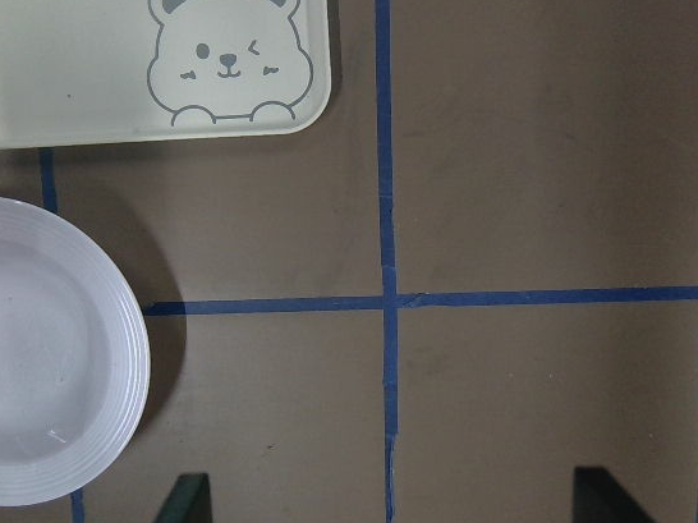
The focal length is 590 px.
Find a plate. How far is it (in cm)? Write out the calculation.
Position in the image: (41, 357)
Edge pixels: (40, 209), (40, 501)
Size in the image = 501 - 209 = 292 px
Physical size ≈ 21.4 cm
Distance from the camera = focal length * physical size / size in the image = 590 * 21.4 / 292 = 43.2 cm
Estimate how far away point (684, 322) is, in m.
0.430
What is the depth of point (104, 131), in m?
0.418
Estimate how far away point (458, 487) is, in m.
0.451
